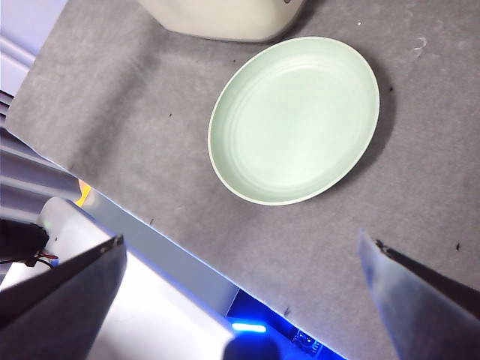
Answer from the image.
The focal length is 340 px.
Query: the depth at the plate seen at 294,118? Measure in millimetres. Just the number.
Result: 385
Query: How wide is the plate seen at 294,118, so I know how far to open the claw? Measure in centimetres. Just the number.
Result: 19.8
